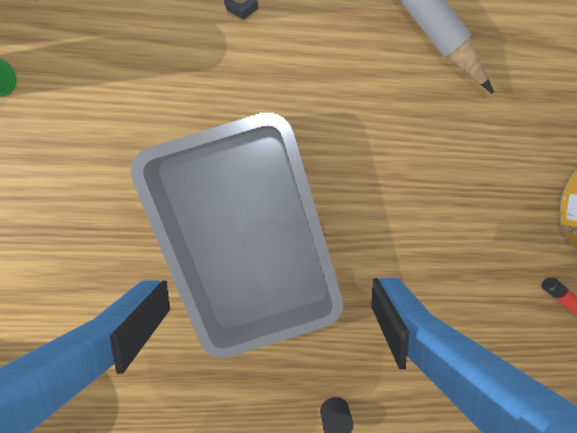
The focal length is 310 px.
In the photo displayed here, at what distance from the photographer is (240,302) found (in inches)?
8.85

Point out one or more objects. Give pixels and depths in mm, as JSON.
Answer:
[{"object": "cap", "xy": [336, 418], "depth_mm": 230}, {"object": "tray", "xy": [239, 234], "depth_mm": 216}, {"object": "marker", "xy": [440, 22], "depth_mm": 182}]

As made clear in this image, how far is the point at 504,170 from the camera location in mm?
216

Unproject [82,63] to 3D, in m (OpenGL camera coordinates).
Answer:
(-0.125, 0.093, -0.196)

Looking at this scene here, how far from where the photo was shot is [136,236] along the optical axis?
0.712 ft

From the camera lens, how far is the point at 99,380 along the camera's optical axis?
23.6 centimetres

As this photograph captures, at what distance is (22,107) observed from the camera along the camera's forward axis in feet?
0.656

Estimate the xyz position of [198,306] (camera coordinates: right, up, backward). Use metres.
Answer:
(-0.057, -0.058, -0.203)

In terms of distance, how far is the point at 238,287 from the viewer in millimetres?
223

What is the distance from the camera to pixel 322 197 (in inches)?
8.49

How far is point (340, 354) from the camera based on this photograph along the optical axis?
0.783ft

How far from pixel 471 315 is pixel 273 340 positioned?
157mm

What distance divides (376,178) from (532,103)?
11.9 centimetres

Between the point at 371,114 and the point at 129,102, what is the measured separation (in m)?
0.155
